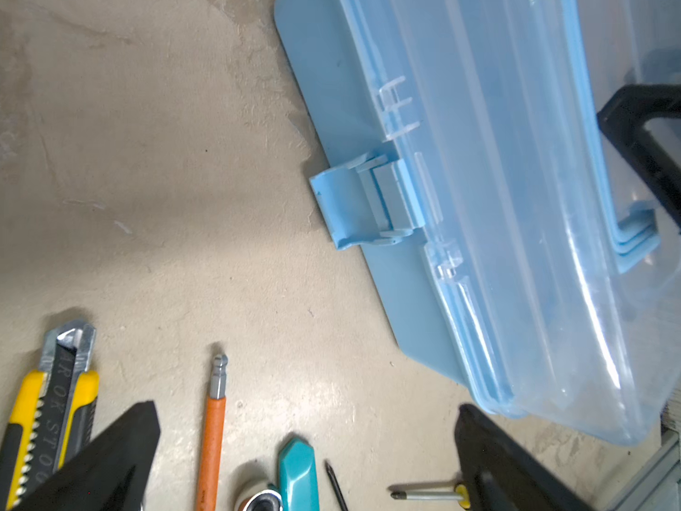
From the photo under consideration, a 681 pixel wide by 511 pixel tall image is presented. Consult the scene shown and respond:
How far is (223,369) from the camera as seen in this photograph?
171mm

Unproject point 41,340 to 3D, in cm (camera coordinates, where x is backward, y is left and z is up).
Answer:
(-13.0, 14.1, -3.8)

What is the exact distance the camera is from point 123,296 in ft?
0.481

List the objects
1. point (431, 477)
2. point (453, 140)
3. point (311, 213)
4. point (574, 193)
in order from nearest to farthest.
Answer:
point (574, 193) → point (453, 140) → point (311, 213) → point (431, 477)

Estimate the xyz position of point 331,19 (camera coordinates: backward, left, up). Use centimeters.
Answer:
(-13.7, 0.5, 10.1)

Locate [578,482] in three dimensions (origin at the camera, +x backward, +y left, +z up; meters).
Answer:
(-0.393, -0.266, -0.239)

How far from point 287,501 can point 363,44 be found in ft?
0.766

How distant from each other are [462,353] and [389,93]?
12.3 centimetres

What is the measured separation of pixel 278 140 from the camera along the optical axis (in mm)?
187

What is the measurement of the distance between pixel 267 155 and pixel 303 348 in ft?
0.384

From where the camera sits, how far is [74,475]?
61 mm

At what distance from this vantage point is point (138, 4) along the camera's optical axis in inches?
5.73

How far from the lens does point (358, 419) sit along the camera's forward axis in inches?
8.97

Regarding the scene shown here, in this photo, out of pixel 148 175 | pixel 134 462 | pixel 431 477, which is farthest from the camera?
pixel 431 477

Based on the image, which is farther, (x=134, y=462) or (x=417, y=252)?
(x=417, y=252)

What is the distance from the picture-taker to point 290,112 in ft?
0.625

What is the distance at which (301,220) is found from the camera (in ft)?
0.646

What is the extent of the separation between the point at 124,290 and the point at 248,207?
0.253 feet

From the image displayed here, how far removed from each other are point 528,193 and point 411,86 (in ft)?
0.199

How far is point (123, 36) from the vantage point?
0.143 metres

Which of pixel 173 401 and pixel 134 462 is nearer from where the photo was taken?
pixel 134 462

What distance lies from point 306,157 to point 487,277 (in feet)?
0.402
